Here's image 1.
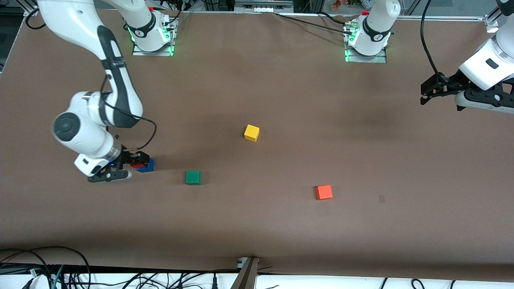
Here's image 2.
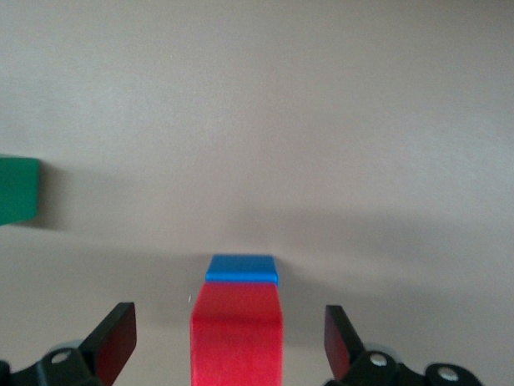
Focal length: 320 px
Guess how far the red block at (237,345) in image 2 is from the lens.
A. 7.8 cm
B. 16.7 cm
B
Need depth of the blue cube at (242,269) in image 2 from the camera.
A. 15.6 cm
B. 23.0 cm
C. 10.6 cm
B
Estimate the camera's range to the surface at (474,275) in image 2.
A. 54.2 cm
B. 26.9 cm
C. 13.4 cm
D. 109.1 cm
B
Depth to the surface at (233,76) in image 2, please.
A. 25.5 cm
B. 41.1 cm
A
